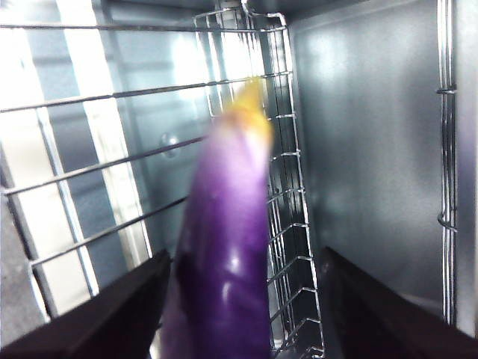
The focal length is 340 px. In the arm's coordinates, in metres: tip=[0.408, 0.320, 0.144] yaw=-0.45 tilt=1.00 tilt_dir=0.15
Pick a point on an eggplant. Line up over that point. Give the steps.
Eggplant: pixel (225, 254)
Going straight down, the gripper lands at: (247, 259)
Offset right in the picture: about -0.013 m
Offset up in the picture: about 0.002 m
Picture right, in the arm's axes = (cos(yaw), sin(yaw)) = (cos(-0.45), sin(-0.45)) = (0.900, -0.435)
Picture up, in the arm's axes = (-sin(yaw), cos(yaw)) = (0.435, 0.900)
Move = offset right * picture right + offset up * picture up = -0.013 * (0.900, -0.435) + 0.002 * (0.435, 0.900) = (-0.011, 0.007) m
New position = tip + move = (0.408, 0.320) + (-0.011, 0.007) = (0.397, 0.327) m
Length of the move = sqrt((-0.011)^2 + 0.007^2) = 0.013 m
Lined up before moving (within 0.02 m)? 0.013 < 0.02, so yes
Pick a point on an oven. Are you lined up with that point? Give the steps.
Oven: pixel (365, 135)
Going straight down, the gripper lands at: (247, 259)
Offset right in the picture: about 0.148 m
Offset up in the picture: about 0.078 m
Picture right, in the arm's axes = (cos(yaw), sin(yaw)) = (cos(-0.45), sin(-0.45)) = (0.900, -0.435)
Picture up, in the arm's axes = (-sin(yaw), cos(yaw)) = (0.435, 0.900)
Move = offset right * picture right + offset up * picture up = 0.148 * (0.900, -0.435) + 0.078 * (0.435, 0.900) = (0.167, 0.006) m
New position = tip + move = (0.408, 0.320) + (0.167, 0.006) = (0.575, 0.326) m
Length of the move = sqrt(0.167^2 + 0.006^2) = 0.167 m
Lined up (within 0.02 m)? 0.167 >= 0.02, so no
